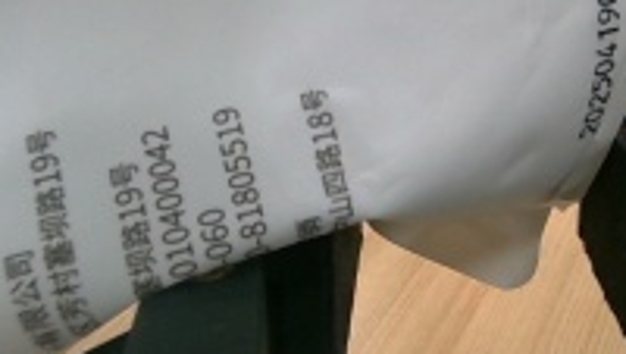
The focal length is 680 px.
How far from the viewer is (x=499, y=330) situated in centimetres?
24.4

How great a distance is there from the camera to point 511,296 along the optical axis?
25.8 cm

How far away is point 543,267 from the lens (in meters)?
0.27

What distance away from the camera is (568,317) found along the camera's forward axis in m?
0.25
